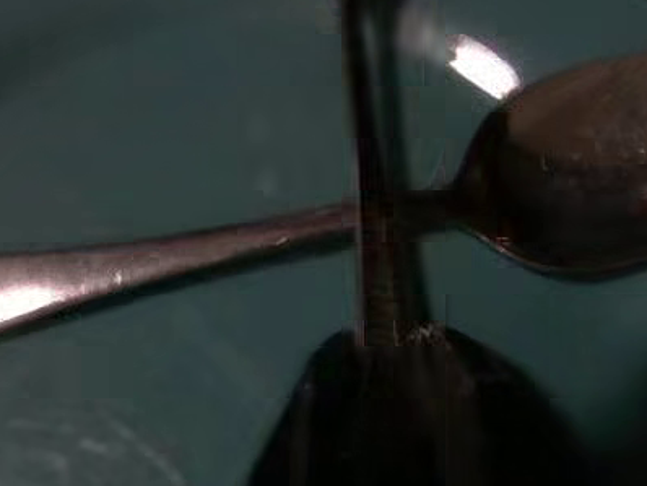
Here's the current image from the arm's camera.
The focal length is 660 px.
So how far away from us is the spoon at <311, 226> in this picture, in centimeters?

11.0 centimeters.

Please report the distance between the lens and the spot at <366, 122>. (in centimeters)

11.8 centimeters.

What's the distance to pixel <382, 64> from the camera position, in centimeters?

12.2 centimeters.

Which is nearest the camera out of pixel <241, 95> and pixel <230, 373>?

Pixel <230, 373>.

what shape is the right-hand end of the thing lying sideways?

it's a rounded oval that narrows into a thin neck.

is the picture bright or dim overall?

dim

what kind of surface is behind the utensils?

a dull teal, slightly shiny surface

